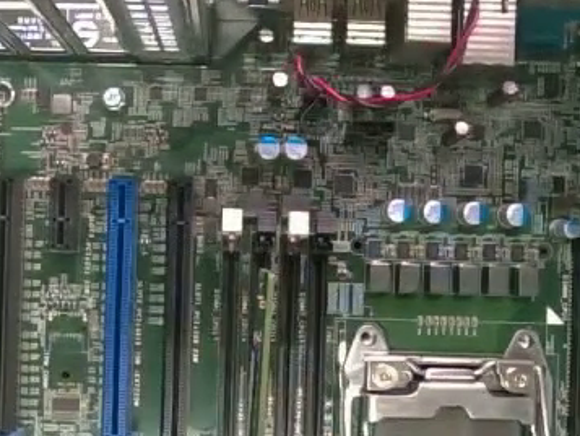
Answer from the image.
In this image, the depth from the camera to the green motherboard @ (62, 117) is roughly 22.3 centimetres.
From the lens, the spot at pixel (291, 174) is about 23.0 centimetres away.
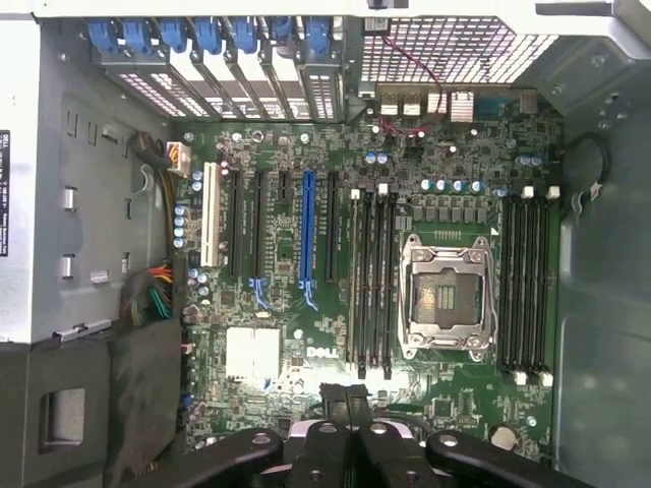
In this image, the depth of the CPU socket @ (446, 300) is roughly 32.9 centimetres.
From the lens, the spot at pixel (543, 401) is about 32.7 centimetres away.
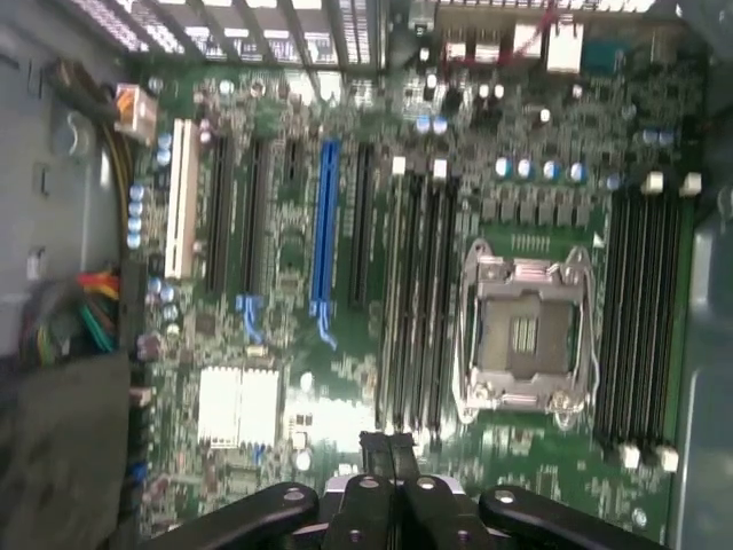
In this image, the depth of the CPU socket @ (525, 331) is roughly 25.3 centimetres.
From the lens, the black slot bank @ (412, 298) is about 25.6 centimetres away.
